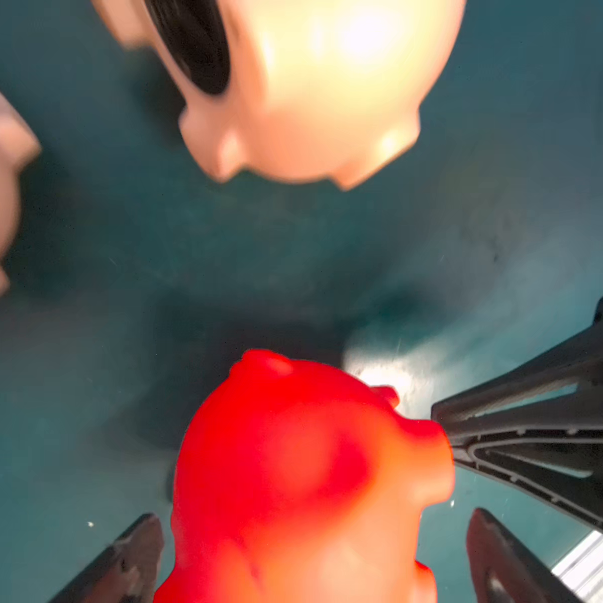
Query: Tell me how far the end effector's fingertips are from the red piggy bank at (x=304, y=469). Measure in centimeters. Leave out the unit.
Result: 1.0
